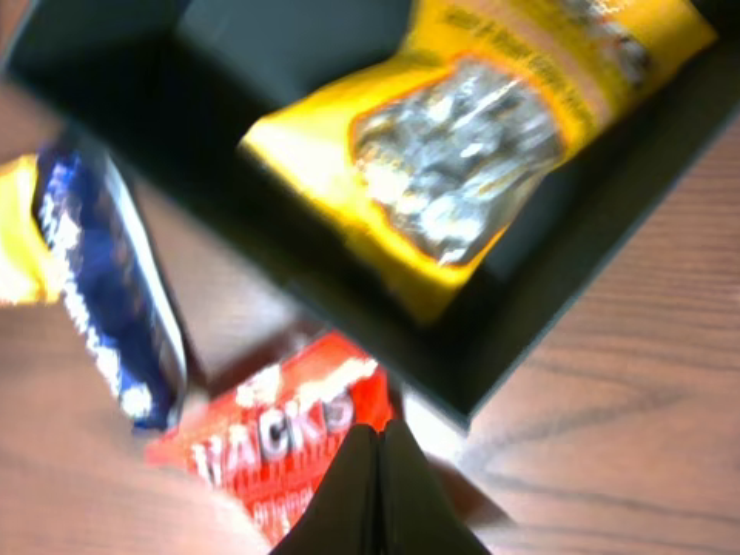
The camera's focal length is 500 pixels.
* **measured depth of the dark blue Cadbury packet at (114, 298):** 23.9 cm
* **the dark blue Cadbury packet at (114, 298) length estimate:** 14.0 cm
